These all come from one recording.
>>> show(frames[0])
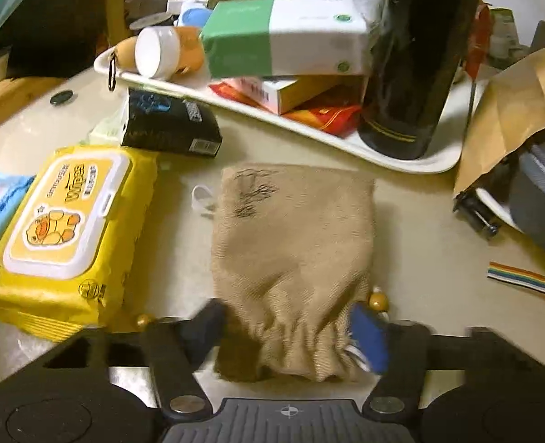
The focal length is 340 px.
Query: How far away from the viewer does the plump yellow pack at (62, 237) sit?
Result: 0.155 metres
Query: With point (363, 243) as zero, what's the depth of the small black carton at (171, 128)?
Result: 0.045 metres
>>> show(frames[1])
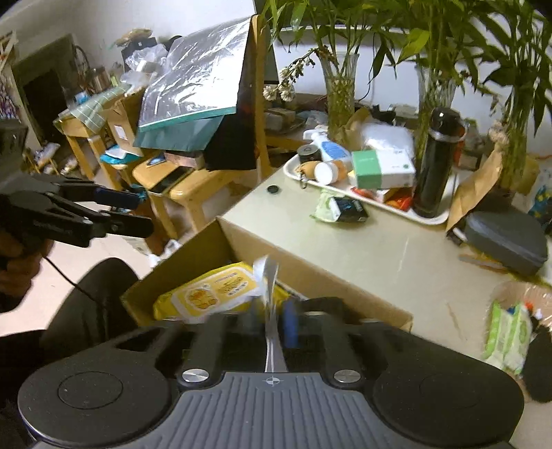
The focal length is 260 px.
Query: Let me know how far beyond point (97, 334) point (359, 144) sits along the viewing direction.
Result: 0.310 metres
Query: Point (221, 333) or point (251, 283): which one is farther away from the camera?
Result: point (251, 283)
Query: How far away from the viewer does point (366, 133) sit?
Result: 0.617 metres
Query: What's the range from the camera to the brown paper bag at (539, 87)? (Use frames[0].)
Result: 0.179 metres
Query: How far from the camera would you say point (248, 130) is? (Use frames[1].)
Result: 0.841 metres
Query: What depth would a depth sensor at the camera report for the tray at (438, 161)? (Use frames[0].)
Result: 0.243 metres
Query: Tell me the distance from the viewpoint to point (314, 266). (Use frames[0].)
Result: 0.172 metres
